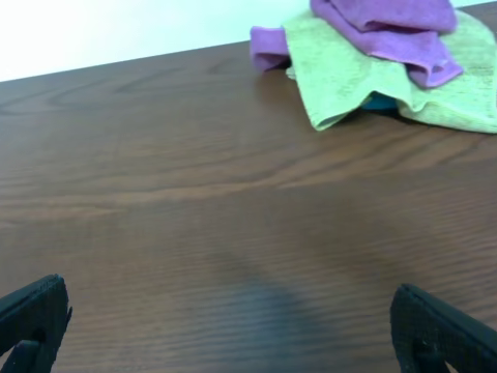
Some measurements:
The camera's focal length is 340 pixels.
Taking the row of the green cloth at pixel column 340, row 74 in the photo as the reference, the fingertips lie below it.
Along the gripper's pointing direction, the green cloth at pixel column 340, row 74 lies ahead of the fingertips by 12in.
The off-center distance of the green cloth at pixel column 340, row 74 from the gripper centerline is 5in right.
